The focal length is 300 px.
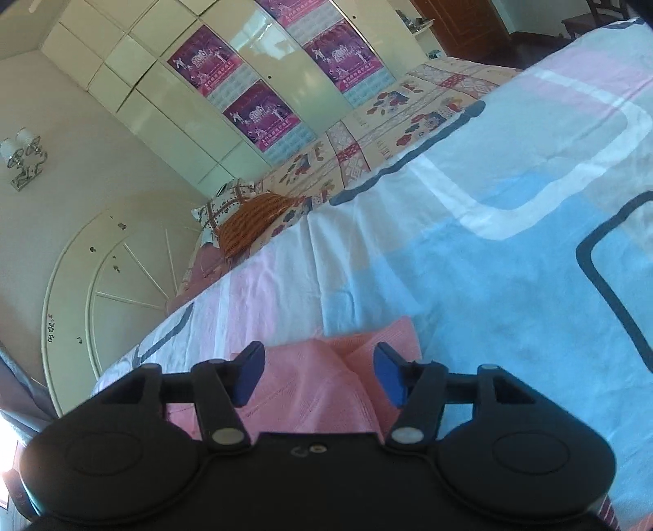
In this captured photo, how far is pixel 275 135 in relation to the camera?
2.12m

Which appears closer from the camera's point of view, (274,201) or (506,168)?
(506,168)

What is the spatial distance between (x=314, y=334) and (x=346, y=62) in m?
2.23

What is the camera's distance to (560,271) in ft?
0.51

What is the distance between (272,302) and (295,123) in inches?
82.68

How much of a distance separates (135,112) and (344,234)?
2409 mm

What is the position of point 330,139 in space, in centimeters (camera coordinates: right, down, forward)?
(5.3, -73.8, 149.6)

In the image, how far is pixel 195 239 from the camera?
1923 mm

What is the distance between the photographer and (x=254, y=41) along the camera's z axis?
161.6 cm

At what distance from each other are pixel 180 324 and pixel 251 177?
204.4 centimetres

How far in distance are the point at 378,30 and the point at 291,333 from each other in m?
2.33

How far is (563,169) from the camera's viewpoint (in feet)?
0.60

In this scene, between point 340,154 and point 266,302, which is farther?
point 340,154

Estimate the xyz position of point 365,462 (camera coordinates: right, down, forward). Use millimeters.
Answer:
(9, 35, 50)

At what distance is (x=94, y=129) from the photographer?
153.8cm

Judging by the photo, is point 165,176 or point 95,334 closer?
point 95,334

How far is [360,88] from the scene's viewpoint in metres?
1.93

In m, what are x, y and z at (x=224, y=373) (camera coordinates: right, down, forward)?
(-0.031, 0.030, 0.090)

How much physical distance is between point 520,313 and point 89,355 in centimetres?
136.5

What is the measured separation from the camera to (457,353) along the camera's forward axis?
0.592 feet

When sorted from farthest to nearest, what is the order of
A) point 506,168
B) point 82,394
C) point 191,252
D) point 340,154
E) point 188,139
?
1. point 188,139
2. point 191,252
3. point 340,154
4. point 82,394
5. point 506,168

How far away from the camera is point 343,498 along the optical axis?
0.04 metres

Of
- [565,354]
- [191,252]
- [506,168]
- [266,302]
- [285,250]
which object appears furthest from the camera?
[191,252]
